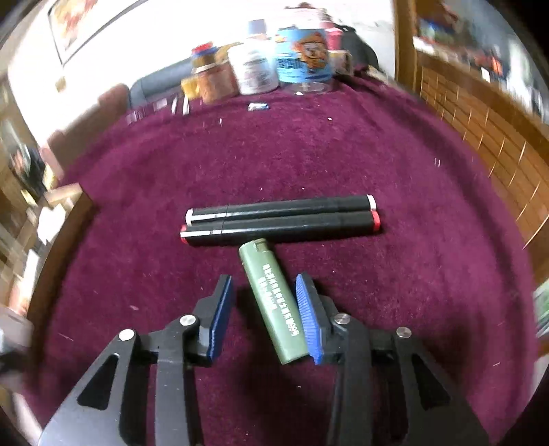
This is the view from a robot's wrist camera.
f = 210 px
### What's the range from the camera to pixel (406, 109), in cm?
Around 20.2 cm.

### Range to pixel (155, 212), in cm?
Close to 19.6 cm.

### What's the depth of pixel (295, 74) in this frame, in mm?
Somewhere near 283 mm.

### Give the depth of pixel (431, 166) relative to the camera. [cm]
The camera is 16.2 cm from pixel (431, 166).

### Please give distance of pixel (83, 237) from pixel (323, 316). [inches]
Just about 11.4 in.

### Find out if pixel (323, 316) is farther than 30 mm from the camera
Yes.

